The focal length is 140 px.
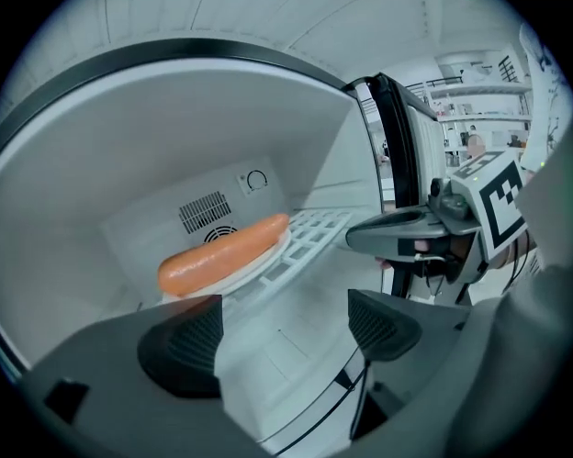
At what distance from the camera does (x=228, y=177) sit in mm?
233

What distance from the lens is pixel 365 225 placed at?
150 mm

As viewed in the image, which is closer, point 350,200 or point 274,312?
point 350,200

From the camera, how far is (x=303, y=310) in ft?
1.115

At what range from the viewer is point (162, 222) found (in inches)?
6.75

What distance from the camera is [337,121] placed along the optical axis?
0.491 feet

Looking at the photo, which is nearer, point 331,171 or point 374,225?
point 374,225

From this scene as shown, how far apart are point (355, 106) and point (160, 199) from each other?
302 millimetres

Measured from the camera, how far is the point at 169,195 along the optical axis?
0.568 feet

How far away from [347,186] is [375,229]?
0.092m

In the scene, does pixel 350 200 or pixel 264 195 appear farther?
pixel 264 195

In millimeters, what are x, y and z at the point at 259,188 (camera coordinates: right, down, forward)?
(-56, -84, 276)

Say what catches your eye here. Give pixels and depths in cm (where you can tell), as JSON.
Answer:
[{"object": "white wire shelf", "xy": [314, 235]}, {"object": "white plate", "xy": [261, 262], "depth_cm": 13.7}, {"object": "orange sausage", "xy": [223, 252], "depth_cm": 12.2}]

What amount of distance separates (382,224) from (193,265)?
0.197m

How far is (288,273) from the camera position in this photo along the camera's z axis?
0.411 ft

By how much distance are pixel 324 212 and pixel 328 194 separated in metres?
0.032

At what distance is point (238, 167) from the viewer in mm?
241

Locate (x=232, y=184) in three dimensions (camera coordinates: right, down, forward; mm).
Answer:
(-100, -82, 241)
